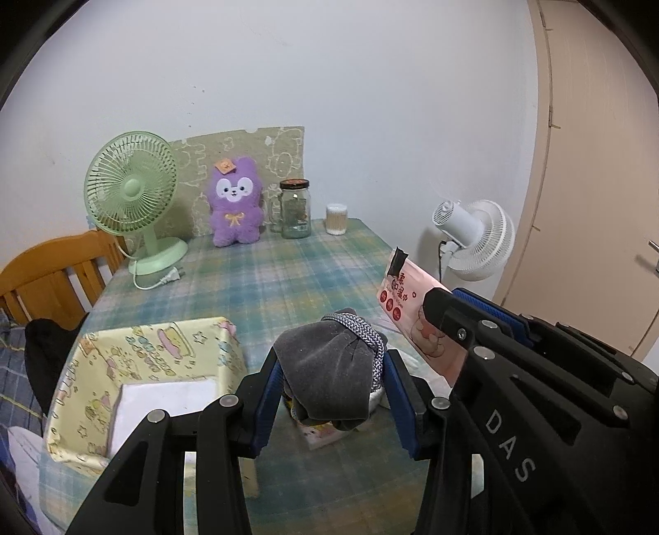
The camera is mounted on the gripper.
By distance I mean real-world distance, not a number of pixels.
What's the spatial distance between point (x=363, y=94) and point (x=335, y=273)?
524mm
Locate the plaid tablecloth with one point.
(x=268, y=280)
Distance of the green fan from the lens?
341mm
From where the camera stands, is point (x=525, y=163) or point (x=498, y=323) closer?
Point (x=498, y=323)
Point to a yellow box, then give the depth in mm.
(x=136, y=371), 223mm
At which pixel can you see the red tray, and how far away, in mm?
Not visible
